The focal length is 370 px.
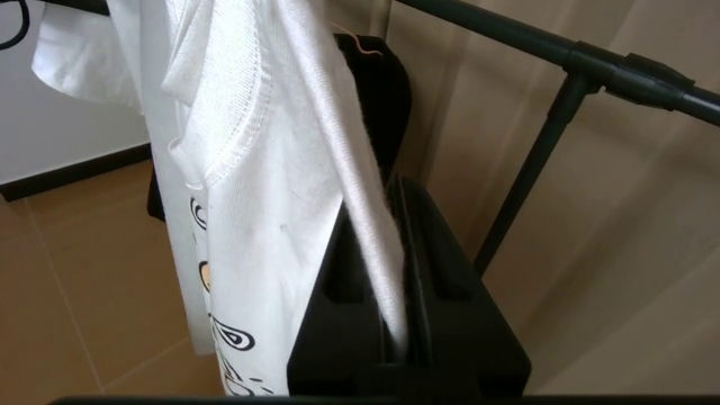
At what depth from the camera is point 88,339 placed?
1.17m

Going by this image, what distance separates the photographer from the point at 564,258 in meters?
0.68

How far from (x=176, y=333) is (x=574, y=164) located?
1.28 metres

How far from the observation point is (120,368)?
1.12 m

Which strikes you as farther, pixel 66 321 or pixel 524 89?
pixel 66 321

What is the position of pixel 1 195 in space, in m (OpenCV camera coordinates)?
(-1.508, -0.028, 1.498)

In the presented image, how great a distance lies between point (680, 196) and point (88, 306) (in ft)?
5.37

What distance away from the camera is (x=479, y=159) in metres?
0.68

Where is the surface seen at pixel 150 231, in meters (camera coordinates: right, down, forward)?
(-0.890, 0.125, 1.530)

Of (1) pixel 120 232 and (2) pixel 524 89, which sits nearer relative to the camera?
(2) pixel 524 89

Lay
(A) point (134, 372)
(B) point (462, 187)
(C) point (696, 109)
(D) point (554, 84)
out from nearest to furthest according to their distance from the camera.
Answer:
1. (C) point (696, 109)
2. (D) point (554, 84)
3. (B) point (462, 187)
4. (A) point (134, 372)

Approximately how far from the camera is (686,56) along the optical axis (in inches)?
16.59

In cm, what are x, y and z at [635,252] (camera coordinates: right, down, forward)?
(44.6, 8.2, 57.7)

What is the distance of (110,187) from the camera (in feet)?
5.51

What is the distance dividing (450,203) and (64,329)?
4.326ft

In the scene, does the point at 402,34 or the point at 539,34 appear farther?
the point at 402,34

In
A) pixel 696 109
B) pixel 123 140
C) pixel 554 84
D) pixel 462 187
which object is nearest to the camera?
pixel 696 109

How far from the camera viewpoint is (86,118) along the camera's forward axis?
156.4 centimetres

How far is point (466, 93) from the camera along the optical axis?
2.055 ft

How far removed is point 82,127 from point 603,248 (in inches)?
76.53

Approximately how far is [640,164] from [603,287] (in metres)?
0.25

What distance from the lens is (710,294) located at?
0.53 metres

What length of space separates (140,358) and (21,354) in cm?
34.9
